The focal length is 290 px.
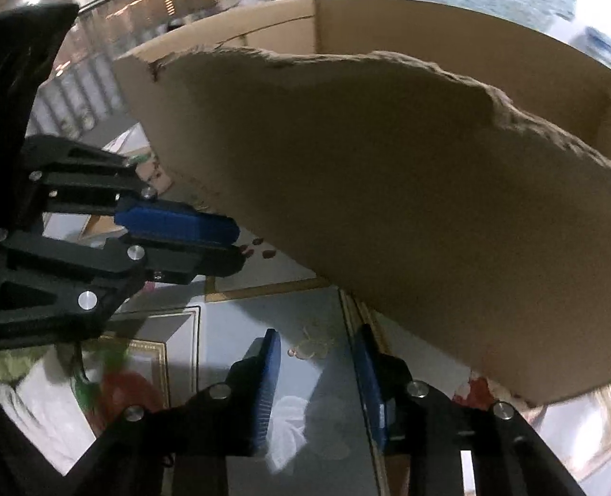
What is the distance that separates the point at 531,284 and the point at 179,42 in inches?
9.94

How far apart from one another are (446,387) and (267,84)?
0.134m

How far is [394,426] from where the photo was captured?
63 millimetres

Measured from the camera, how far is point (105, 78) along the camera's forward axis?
1.653 m

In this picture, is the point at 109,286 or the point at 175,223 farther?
the point at 175,223

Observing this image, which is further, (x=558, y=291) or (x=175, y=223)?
(x=175, y=223)

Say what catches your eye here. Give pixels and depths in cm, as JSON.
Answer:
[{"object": "box", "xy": [414, 189], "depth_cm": 6.7}]

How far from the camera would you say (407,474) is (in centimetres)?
8.6

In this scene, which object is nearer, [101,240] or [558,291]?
[558,291]

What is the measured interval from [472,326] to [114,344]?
0.590 ft

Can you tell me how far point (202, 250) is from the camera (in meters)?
0.117

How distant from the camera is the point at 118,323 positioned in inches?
5.73

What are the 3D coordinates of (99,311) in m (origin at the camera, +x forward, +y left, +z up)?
(0.076, 0.067, -0.019)

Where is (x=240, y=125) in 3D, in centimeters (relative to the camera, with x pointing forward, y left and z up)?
(9.6, 2.3, 4.4)

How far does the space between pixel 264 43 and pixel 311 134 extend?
0.218m

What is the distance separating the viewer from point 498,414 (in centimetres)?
5.8

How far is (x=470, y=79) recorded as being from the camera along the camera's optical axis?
3.9cm

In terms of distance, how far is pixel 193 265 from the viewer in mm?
113
